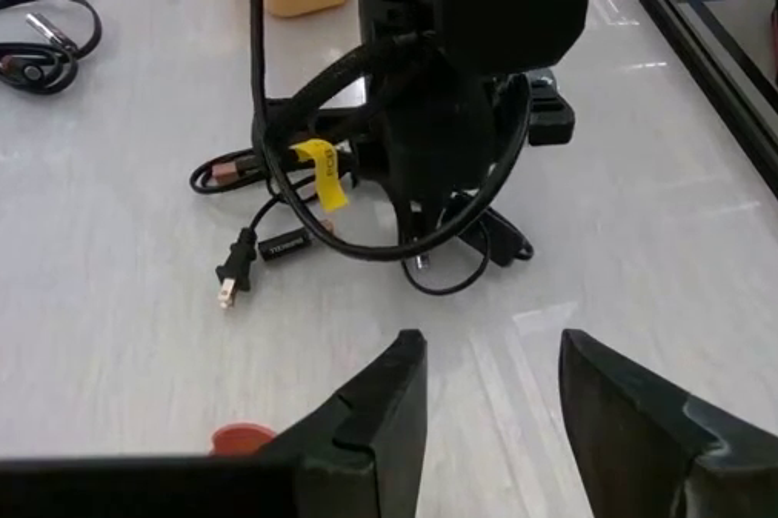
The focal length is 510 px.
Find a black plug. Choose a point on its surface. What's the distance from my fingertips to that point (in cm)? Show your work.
Where the fingertips would meet: pixel (503, 362), depth ≈ 10.9 cm
Black plug: pixel (234, 269), depth ≈ 31.9 cm
Ahead = object depth - fingertip depth = 31.9 - 10.9 = 21.0 cm
Right of the fingertips ≈ -15.0 cm
Down from the fingertips ≈ -2.3 cm
Straight-line distance = sqrt(ahead^2 + right^2 + down^2) = sqrt(21.0^2 + (-15.0)^2 + (-2.3)^2) = 25.9 cm
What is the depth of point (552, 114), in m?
0.300
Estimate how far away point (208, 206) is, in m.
0.360
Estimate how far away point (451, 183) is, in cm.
25.5
